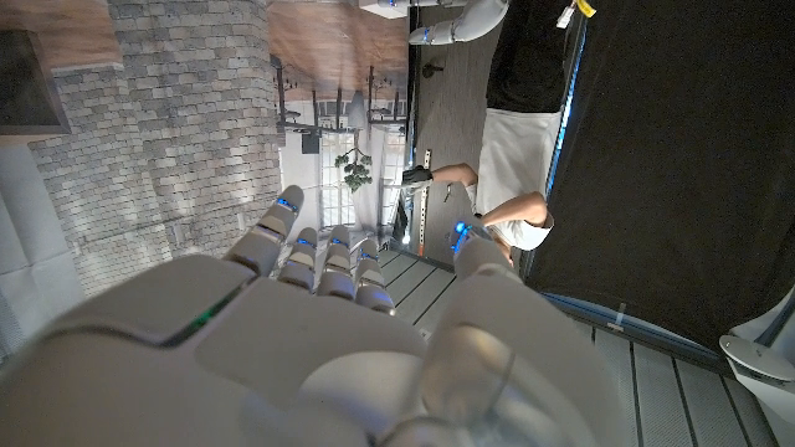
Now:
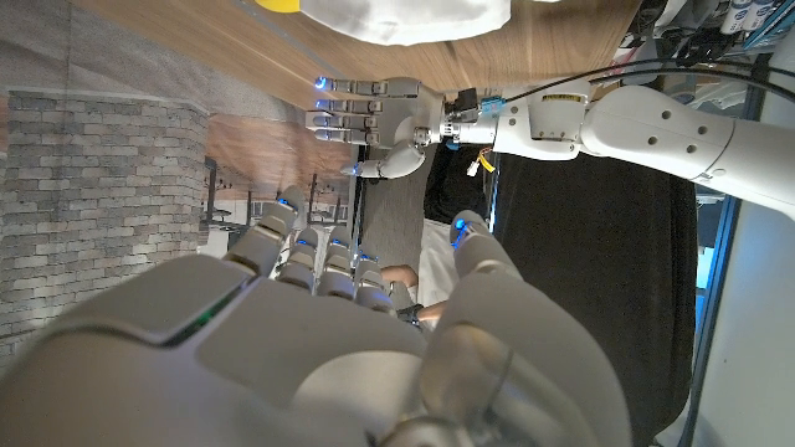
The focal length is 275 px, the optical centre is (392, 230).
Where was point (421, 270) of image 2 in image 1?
[482, 166]
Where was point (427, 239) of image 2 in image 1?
[491, 131]
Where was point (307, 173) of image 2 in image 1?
[364, 65]
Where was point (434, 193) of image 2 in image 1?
[500, 74]
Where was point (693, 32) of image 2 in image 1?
out of view
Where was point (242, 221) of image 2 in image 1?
[311, 122]
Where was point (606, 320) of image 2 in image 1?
[699, 214]
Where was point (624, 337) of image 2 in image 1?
[718, 231]
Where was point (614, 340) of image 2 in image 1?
[704, 235]
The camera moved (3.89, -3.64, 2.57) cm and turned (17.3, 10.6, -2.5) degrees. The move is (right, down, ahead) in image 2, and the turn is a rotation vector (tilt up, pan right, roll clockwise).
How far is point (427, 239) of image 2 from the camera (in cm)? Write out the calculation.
In image 1: (491, 131)
Lens distortion: small, but non-square pixels can throw off triangulation
Depth by eye ≈ 127.5 cm
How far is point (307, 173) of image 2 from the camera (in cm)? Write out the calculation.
In image 1: (364, 65)
Lens distortion: small, but non-square pixels can throw off triangulation
Depth by eye ≈ 91.9 cm
